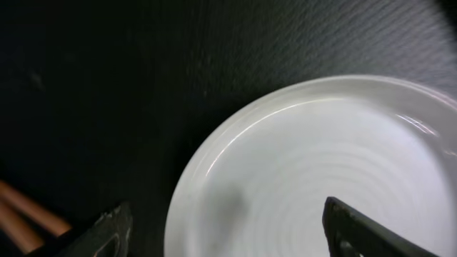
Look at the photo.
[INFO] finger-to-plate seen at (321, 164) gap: 0.070 meters
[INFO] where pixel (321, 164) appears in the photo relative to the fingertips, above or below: above
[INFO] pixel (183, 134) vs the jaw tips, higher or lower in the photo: higher
